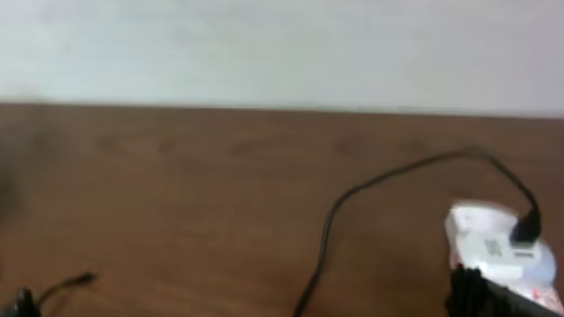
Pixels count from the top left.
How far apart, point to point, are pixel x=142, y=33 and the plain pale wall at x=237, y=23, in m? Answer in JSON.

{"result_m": 0.140}

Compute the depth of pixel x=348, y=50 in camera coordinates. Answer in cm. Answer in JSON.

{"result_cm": 56.7}

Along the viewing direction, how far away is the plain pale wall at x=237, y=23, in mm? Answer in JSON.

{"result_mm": 554}

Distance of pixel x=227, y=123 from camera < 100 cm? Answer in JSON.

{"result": true}

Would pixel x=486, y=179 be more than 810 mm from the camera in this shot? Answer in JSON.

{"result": false}

